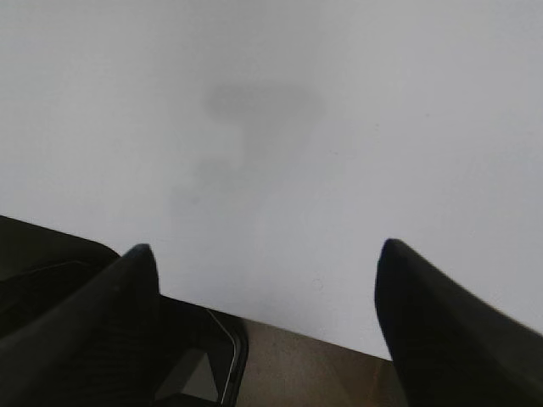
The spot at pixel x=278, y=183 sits 0.317 m from the camera.
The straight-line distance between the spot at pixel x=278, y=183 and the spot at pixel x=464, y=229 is 0.143 m.
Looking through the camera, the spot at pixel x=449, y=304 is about 0.083 m away.
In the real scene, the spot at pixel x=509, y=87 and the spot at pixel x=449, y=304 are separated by 0.304 m, point to point.
